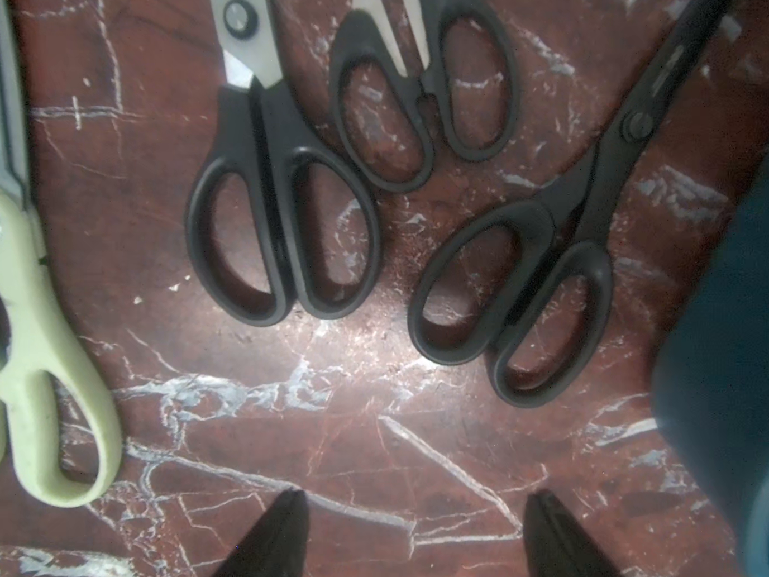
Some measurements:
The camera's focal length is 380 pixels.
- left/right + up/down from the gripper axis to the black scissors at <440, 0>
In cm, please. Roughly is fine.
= right 1, then up 11
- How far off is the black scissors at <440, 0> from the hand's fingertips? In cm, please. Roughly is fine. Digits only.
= 13
